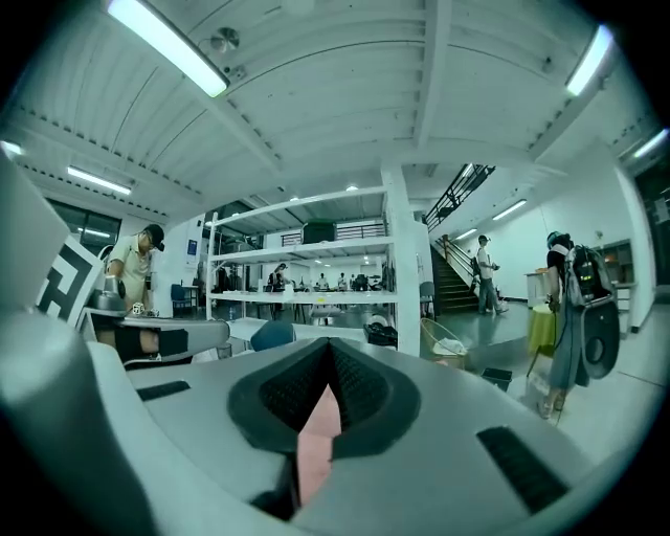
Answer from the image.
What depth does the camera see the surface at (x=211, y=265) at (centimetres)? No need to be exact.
160 centimetres

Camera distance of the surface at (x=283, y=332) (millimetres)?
1088 millimetres

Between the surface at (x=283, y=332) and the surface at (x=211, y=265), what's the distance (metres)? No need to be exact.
1.28 metres

